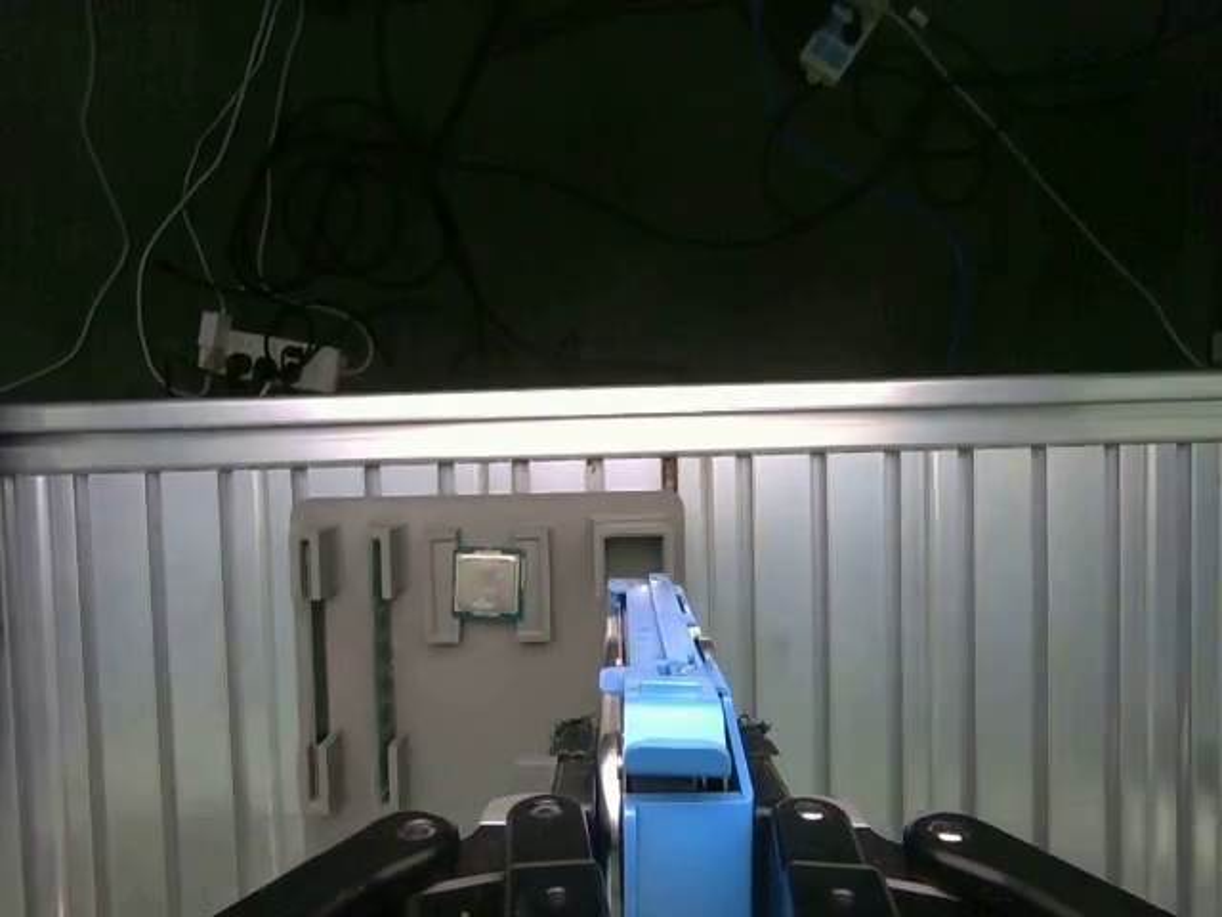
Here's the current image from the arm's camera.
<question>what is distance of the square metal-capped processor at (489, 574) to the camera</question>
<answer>38.3 cm</answer>
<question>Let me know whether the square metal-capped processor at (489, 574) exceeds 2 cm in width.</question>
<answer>yes</answer>
